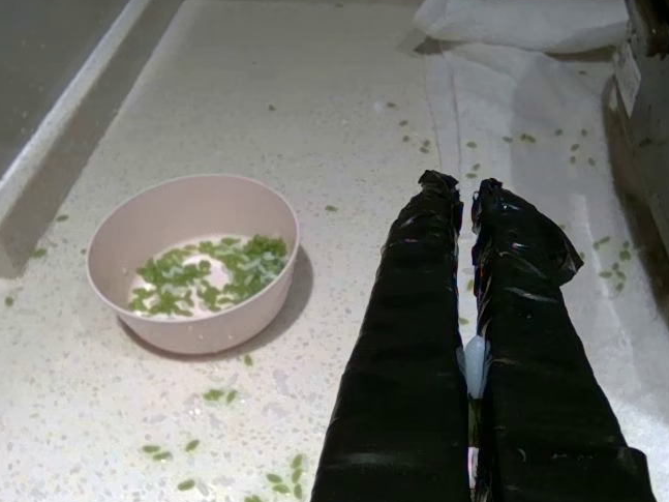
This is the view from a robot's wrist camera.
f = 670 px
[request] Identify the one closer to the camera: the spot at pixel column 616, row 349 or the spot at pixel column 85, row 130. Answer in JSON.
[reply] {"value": "spot at pixel column 616, row 349"}
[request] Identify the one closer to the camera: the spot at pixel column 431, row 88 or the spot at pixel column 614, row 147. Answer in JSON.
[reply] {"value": "spot at pixel column 614, row 147"}
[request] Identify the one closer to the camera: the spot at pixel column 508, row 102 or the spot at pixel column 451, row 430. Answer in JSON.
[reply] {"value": "spot at pixel column 451, row 430"}
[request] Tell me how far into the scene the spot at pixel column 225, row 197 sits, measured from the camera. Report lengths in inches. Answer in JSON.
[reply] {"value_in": 17.3}
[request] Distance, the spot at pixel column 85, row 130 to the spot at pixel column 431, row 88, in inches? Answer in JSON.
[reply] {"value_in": 11.3}
